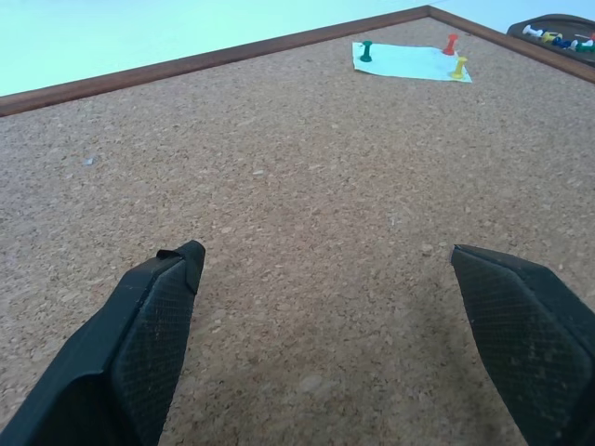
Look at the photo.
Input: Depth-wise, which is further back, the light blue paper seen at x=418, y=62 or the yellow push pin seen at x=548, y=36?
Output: yellow push pin
